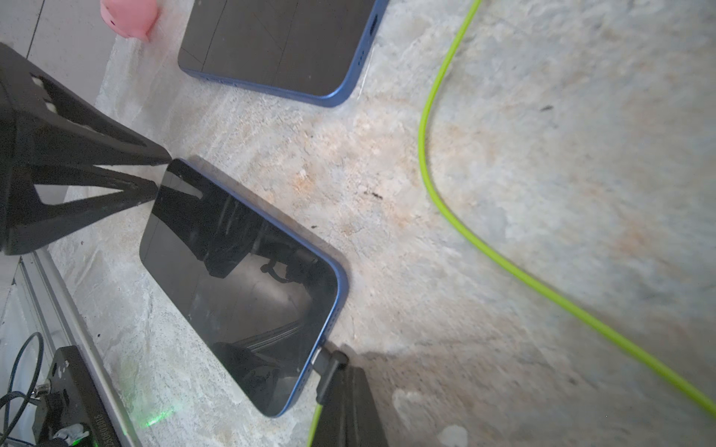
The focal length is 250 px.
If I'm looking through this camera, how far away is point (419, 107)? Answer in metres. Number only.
0.10

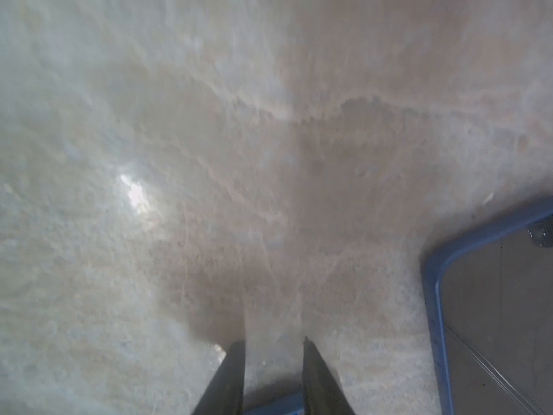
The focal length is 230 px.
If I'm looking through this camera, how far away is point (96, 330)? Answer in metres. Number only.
0.08

